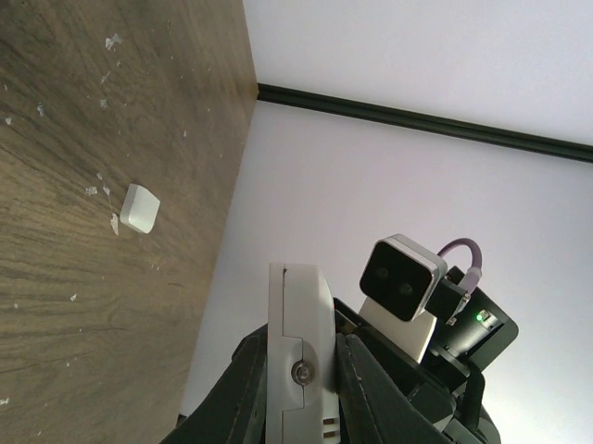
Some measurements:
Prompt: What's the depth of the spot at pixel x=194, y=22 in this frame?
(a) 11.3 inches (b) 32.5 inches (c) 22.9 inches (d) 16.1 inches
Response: (d) 16.1 inches

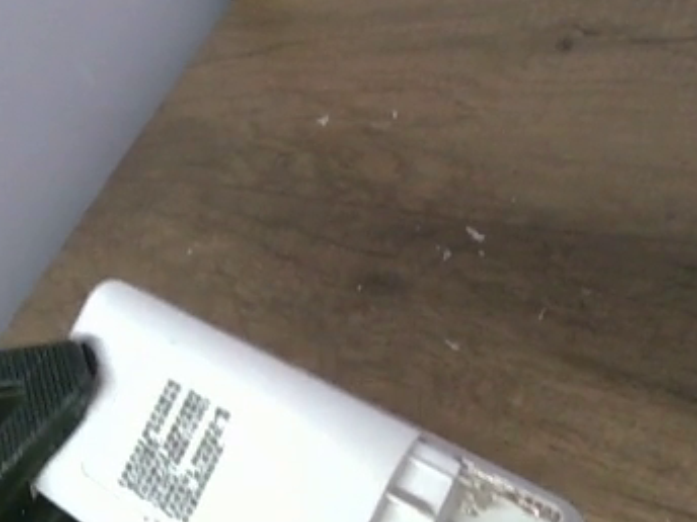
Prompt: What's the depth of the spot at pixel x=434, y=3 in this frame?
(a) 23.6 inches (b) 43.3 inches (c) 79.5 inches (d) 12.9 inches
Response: (a) 23.6 inches

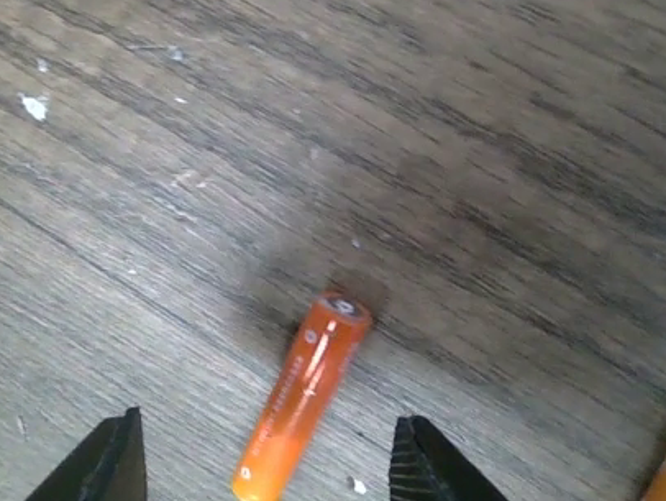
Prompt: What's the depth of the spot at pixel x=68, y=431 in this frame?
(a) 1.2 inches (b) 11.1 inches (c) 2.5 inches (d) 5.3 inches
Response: (d) 5.3 inches

